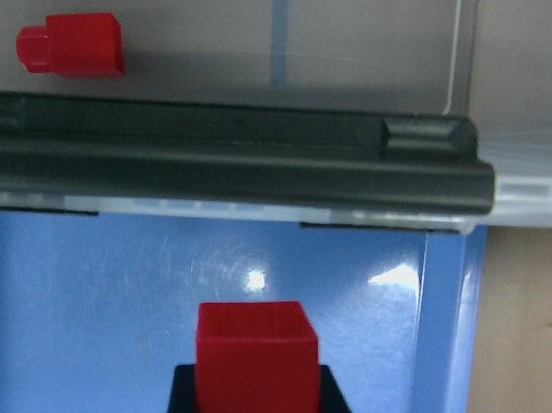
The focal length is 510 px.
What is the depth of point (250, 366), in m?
0.129
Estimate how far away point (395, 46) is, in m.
0.319
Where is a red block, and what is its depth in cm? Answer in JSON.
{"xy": [78, 45], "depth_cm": 28.2}
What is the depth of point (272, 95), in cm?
32.1
